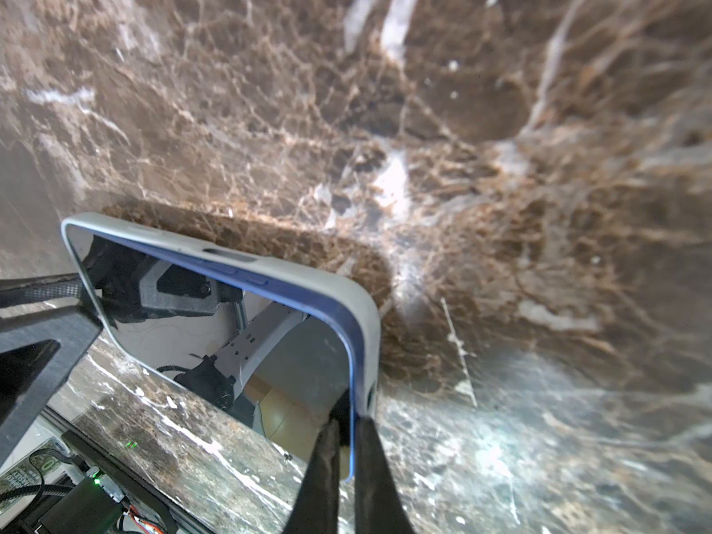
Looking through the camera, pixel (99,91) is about 10.1 cm away.
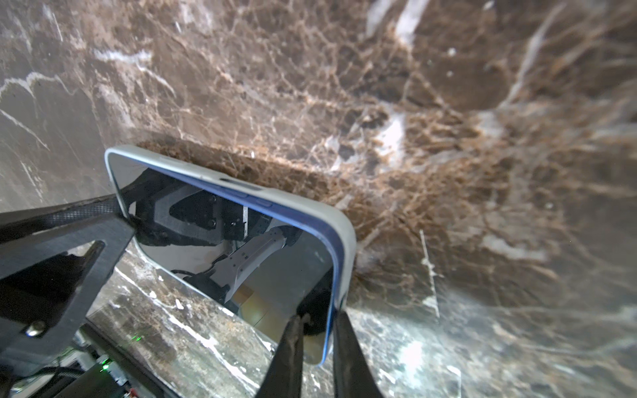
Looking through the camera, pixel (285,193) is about 9.3 cm away.
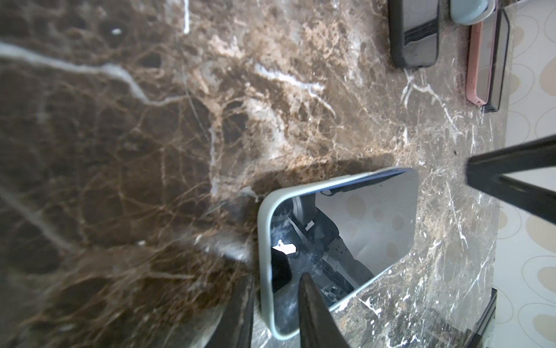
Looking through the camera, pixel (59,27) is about 5.8 cm away.
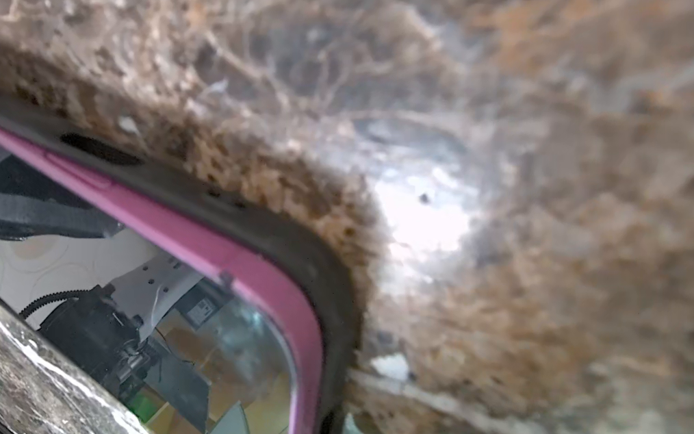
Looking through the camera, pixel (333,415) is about 8.4 cm away.
